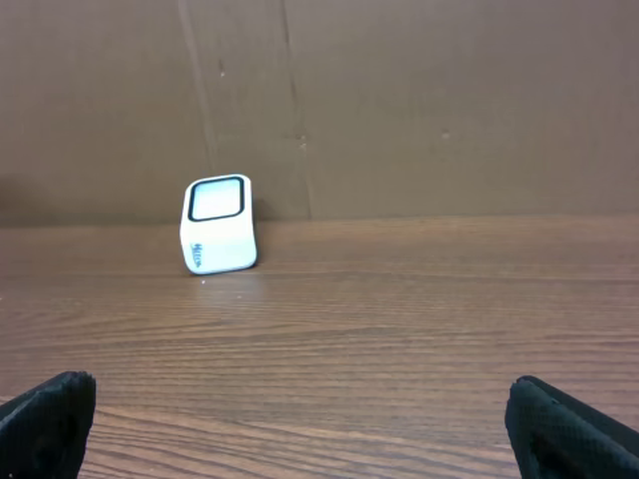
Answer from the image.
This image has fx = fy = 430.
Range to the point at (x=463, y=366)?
Its depth is about 35 cm.
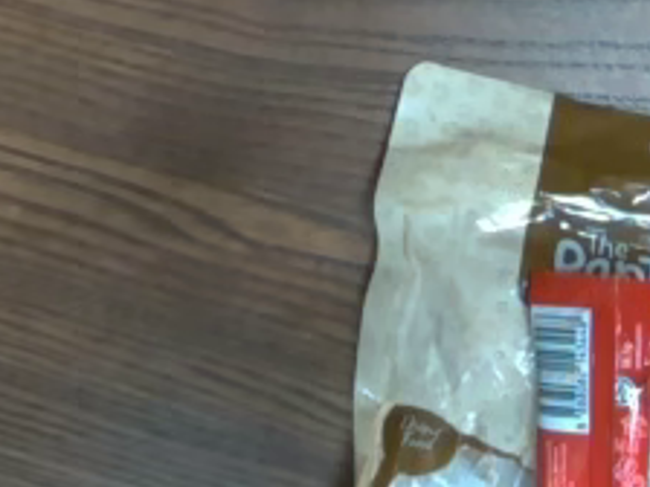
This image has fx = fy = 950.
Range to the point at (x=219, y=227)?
Its depth is about 29 cm.
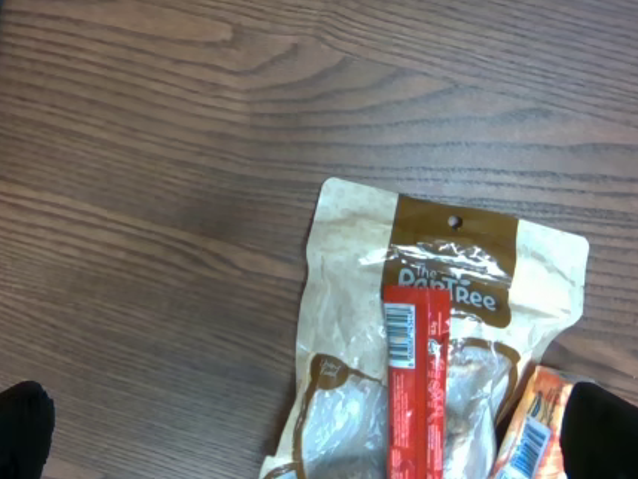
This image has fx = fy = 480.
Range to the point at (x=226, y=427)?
Its depth is about 29 cm.
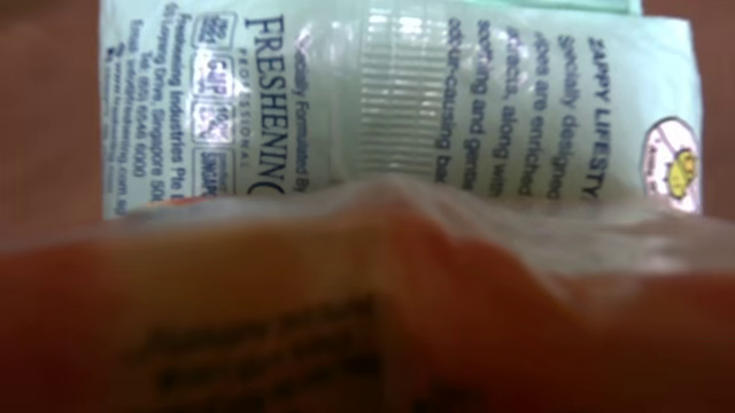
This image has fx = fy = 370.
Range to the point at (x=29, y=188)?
Its depth is about 41 cm.
